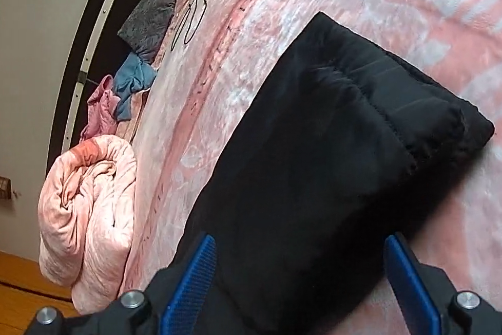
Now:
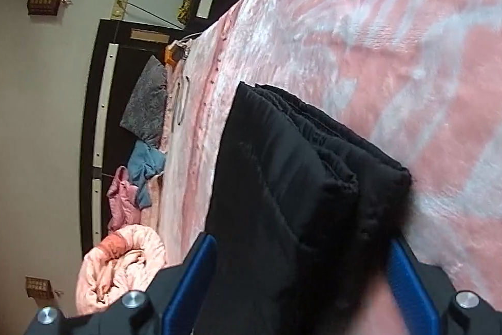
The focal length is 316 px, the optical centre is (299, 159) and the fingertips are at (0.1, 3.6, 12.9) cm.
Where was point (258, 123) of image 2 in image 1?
[350, 53]
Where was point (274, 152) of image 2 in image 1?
[376, 80]
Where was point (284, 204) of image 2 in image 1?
[395, 120]
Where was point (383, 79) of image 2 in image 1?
[479, 53]
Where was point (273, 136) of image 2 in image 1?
[372, 67]
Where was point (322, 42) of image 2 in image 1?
[410, 4]
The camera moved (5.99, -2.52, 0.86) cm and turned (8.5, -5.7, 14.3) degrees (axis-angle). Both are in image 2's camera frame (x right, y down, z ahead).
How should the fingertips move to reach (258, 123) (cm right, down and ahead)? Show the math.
Same point in image 1: (350, 53)
Lens distortion: small
Corrected for the turn = (350, 53) rotated by (-8.5, 5.7, -14.3) degrees = (358, 89)
Disparity in x = 358 − 258 = 100 px
Pixels from centre = 358 − 299 = 59 px
Depth = (focal length × move right − pixels from centre × move ahead) ÷ disparity = (316 × 5.99 − 59 × 0.86) ÷ 100 = (1892.84 − 50.74) ÷ 100 = 1842.1 ÷ 100 = 18.4 cm
Right of the camera = (x − centre x) × depth ÷ focal length = (258 − 299) × 18.4 ÷ 316 = -2.4 cm
Down from the camera = (y − centre y) × depth ÷ focal length = (123 − 159) × 18.4 ÷ 316 = -2.1 cm
From the fingertips = (right, down, depth) − fingertips = (-2.4, -2.1, 18.4) − (0.1, 3.6, 12.9) = (-2.5, -5.7, 5.5) cm
Would the fingertips close on that exact spot? no
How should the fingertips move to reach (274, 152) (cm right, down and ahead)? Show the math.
Same point in image 1: (376, 80)
Lens distortion: small
Corrected for the turn = (376, 80) rotated by (-8.5, 5.7, -14.3) degrees = (391, 106)
Disparity in x = 391 − 274 = 117 px
Pixels from centre = 391 − 299 = 92 px
Depth = (focal length × move right − pixels from centre × move ahead) ÷ disparity = (316 × 5.99 − 92 × 0.86) ÷ 117 = (1892.84 − 79.12) ÷ 117 = 1813.72 ÷ 117 = 15.5 cm
Right of the camera = (x − centre x) × depth ÷ focal length = (274 − 299) × 15.5 ÷ 316 = -1.2 cm
Down from the camera = (y − centre y) × depth ÷ focal length = (152 − 159) × 15.5 ÷ 316 = -0.3 cm
From the fingertips = (right, down, depth) − fingertips = (-1.2, -0.3, 15.5) − (0.1, 3.6, 12.9) = (-1.3, -3.9, 2.6) cm
Would the fingertips close on that exact spot? no
